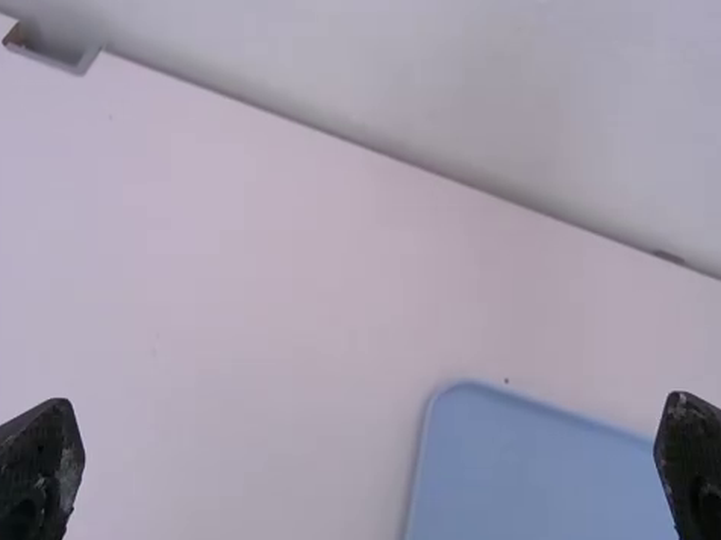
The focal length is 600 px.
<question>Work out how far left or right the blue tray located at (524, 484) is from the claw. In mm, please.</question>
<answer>106 to the right</answer>
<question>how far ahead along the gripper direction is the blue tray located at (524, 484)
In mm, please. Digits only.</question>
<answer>212</answer>
